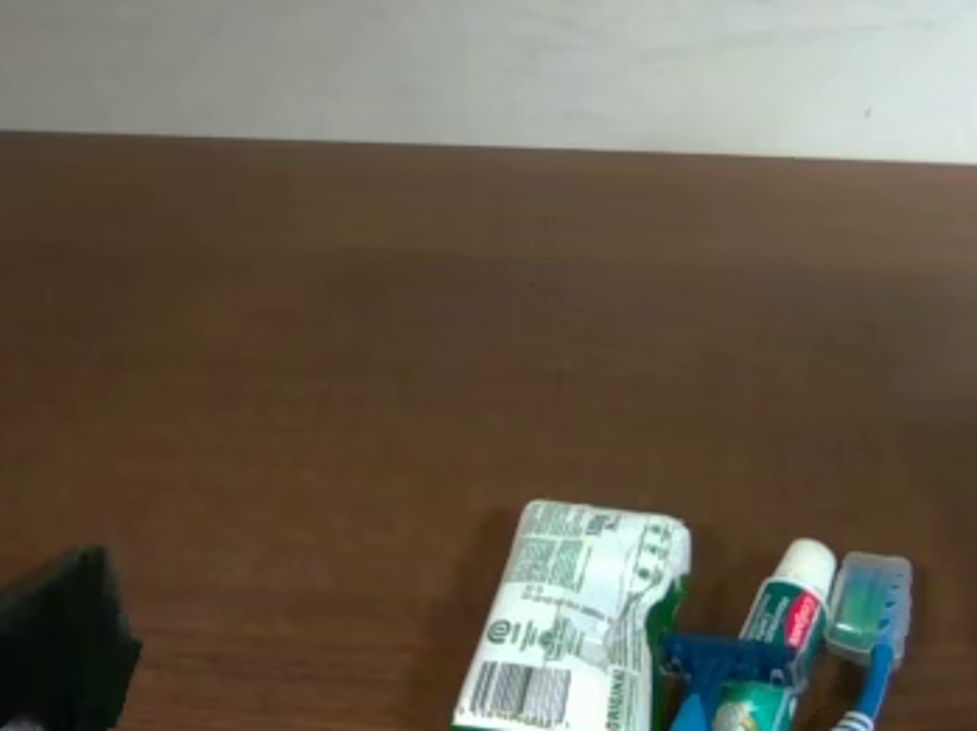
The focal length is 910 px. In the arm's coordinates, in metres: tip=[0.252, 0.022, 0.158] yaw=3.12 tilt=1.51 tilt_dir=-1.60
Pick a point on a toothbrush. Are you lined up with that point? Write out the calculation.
Toothbrush: pixel (872, 586)
Spot straight below the gripper: below the picture
Error right in the picture ≈ 0.097 m
Error up in the picture ≈ 0.133 m
Picture right, in the arm's axes = (cos(yaw), sin(yaw)) = (cos(3.12), sin(3.12)) = (-1.000, 0.022)
Picture up, in the arm's axes = (-sin(yaw), cos(yaw)) = (-0.022, -1.000)
Move = error right * picture right + error up * picture up = 0.097 * (-1.000, 0.022) + 0.133 * (-0.022, -1.000) = (-0.100, -0.131) m
New position = tip + move = (0.252, 0.022) + (-0.100, -0.131) = (0.152, -0.109) m
Distance to move = sqrt((-0.100)^2 + (-0.131)^2) = 0.165 m
Lined up (within 0.02 m)? 0.165 >= 0.02, so no
